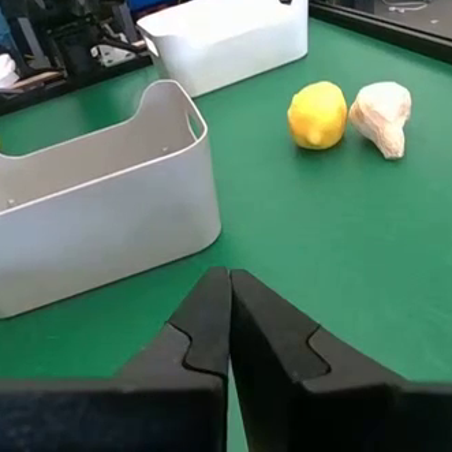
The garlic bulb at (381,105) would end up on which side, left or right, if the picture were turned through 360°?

right

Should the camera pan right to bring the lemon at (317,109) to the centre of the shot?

yes

